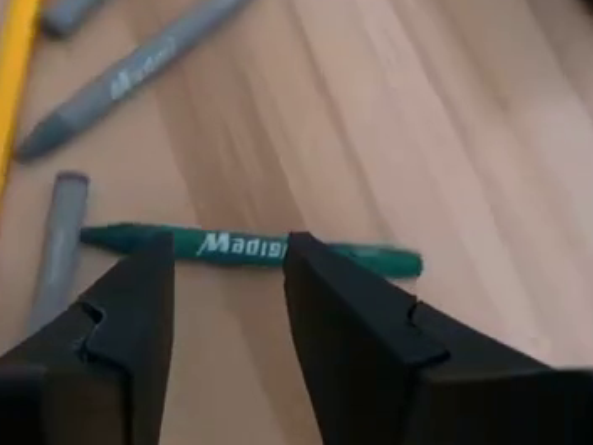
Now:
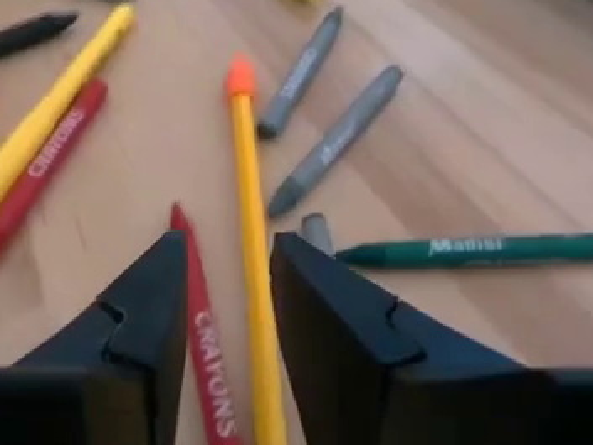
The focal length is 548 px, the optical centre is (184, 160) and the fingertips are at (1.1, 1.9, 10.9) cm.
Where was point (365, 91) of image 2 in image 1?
out of view
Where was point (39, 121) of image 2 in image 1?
out of view
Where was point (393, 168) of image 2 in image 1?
[206, 117]
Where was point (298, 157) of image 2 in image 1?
[85, 76]
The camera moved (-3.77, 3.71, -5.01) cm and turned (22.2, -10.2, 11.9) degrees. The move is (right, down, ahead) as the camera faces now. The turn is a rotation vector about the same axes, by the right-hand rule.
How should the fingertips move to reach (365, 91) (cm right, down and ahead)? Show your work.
Same point in image 1: out of view, so can't triangulate
Estimated depth ≈ 20.8 cm
Right of the camera = (x − centre x) × depth / focal length = (365 − 184) × 20.8 / 548 = 6.9 cm
Down from the camera = (y − centre y) × depth / focal length = (91 − 160) × 20.8 / 548 = -2.6 cm
Offset = (right, down, depth) − fingertips = (6.9, -2.6, 20.8) − (1.1, 1.9, 10.9) = (5.8, -4.5, 9.9) cm
Between the fingers? no
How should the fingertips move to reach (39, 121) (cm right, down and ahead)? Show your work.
Same point in image 1: out of view, so can't triangulate
Estimated depth ≈ 18.9 cm
Right of the camera = (x − centre x) × depth / focal length = (39 − 184) × 18.9 / 548 = -5.0 cm
Down from the camera = (y − centre y) × depth / focal length = (121 − 160) × 18.9 / 548 = -1.3 cm
Offset = (right, down, depth) − fingertips = (-5.0, -1.3, 18.9) − (1.1, 1.9, 10.9) = (-6.1, -3.2, 8.0) cm
Between the fingers? no
